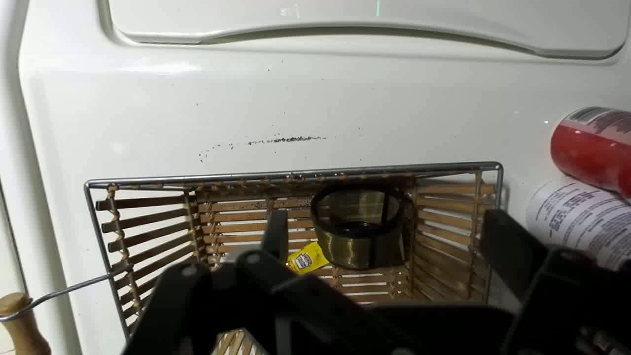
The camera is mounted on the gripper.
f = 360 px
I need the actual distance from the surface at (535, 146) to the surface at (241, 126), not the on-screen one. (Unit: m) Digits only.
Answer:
0.260
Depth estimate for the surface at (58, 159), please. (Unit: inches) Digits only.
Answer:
12.6
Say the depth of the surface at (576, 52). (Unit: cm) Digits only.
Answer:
31.0
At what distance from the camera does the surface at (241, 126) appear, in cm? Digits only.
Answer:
31.1
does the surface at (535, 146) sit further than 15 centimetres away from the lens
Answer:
Yep
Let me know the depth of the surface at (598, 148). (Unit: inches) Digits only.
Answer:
10.5
